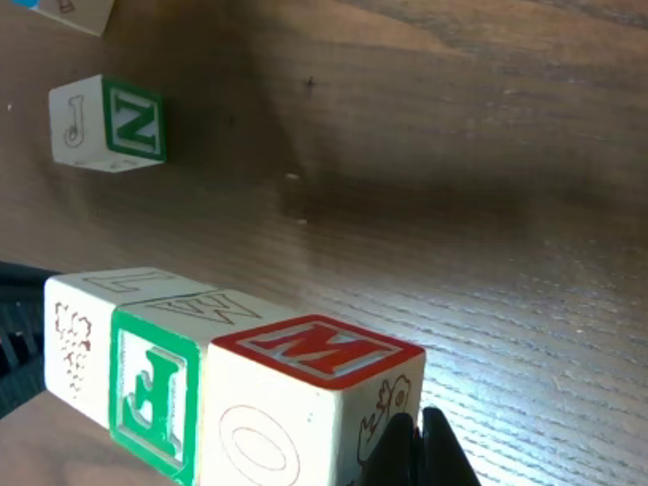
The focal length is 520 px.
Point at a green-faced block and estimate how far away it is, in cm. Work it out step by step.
Position in the image: (134, 107)
Edge pixels: (132, 86), (136, 154)
Size in pixels = √((136 − 132)² + (154 − 86)²) = 68 px
True size ≈ 2.7 cm
Depth = focal length × true size ÷ size in pixels = 520 × 2.7 ÷ 68 = 20.6 cm
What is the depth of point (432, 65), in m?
0.17
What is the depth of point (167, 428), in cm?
10.0
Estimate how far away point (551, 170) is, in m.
0.16
